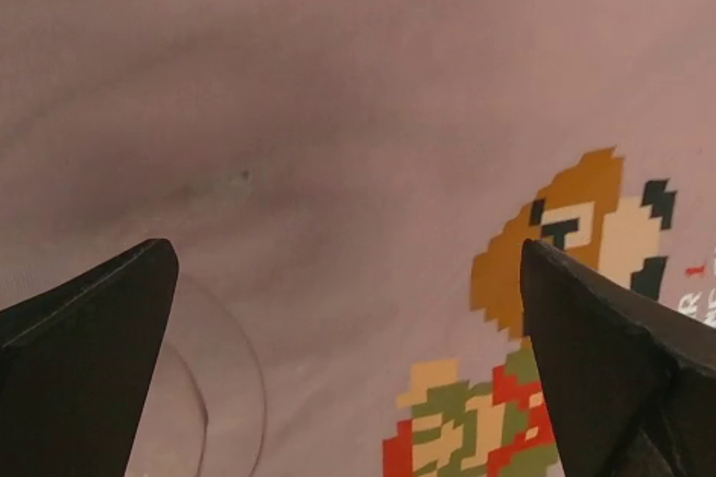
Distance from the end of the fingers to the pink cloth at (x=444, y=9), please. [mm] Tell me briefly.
Looks like 109 mm.
